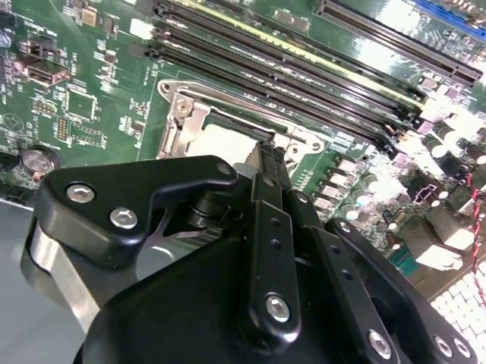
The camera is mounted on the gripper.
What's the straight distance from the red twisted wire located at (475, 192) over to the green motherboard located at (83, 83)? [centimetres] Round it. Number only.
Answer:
23
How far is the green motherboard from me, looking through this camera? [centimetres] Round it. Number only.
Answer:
17
